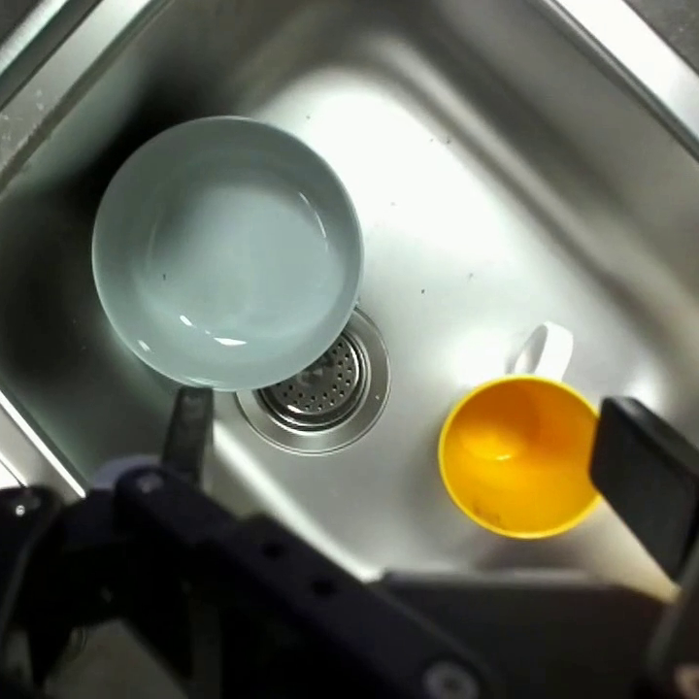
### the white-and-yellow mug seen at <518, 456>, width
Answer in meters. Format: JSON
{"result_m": 0.095}

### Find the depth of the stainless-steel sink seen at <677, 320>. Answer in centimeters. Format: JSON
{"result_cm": 46.8}

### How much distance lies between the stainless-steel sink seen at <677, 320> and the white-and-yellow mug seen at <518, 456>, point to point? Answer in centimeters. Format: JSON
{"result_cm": 13.6}

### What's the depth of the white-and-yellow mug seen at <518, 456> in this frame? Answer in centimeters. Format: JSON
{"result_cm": 50.5}

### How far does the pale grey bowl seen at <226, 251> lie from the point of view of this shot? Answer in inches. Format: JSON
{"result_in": 20.6}

